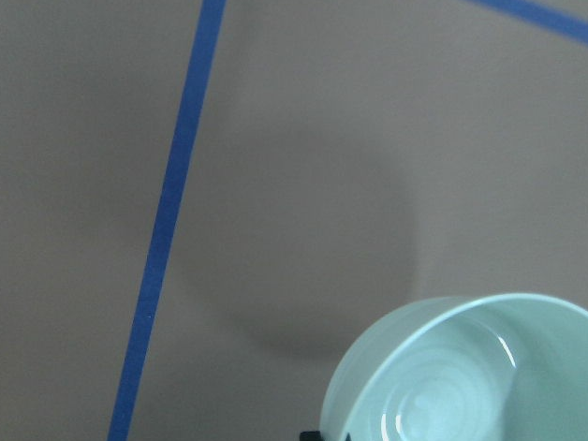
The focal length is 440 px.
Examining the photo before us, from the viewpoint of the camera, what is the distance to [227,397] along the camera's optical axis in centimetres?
25.4

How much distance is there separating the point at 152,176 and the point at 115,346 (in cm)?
9.9

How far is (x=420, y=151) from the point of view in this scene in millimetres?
254

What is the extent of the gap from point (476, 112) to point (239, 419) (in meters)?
0.227

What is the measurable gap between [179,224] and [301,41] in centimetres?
12.0

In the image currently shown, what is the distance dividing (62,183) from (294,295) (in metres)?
0.140

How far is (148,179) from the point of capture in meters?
0.235

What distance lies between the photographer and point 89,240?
235 millimetres

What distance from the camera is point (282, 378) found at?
0.258 meters

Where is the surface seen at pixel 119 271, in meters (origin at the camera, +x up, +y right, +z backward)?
(-0.028, -0.096, -0.240)

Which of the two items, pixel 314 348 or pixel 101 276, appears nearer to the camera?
pixel 101 276

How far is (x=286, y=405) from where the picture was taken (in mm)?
260

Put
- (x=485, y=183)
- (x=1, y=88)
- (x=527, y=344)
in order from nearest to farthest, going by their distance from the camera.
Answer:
(x=527, y=344) → (x=1, y=88) → (x=485, y=183)

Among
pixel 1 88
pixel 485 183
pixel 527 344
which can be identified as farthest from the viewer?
pixel 485 183

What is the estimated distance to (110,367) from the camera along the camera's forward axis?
0.247 metres

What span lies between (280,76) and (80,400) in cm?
21.3

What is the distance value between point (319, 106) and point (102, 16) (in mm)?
120

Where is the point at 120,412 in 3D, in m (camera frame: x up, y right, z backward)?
(-0.110, -0.099, -0.248)

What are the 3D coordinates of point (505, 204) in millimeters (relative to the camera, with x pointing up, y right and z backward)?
(9, 125, -259)

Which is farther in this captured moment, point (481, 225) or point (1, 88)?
point (481, 225)

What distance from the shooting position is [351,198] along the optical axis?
0.254 metres

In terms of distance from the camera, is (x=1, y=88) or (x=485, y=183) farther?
(x=485, y=183)

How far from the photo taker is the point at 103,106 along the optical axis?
8.93 inches
